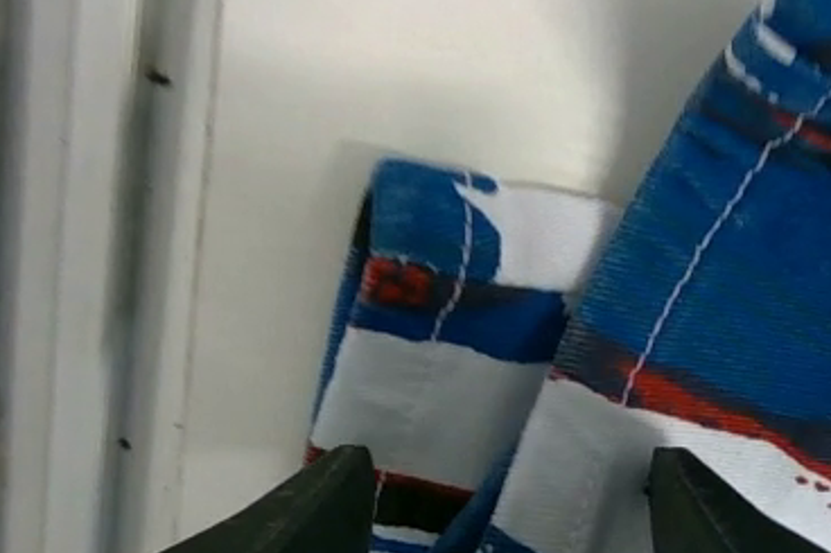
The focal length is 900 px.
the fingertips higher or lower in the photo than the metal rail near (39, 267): lower
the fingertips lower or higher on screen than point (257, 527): higher
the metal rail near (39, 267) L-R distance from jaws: left: 0.08 m
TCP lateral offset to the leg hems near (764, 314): right: 0.04 m
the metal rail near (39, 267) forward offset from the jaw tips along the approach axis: 0.03 m
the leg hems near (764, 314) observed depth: 0.14 m
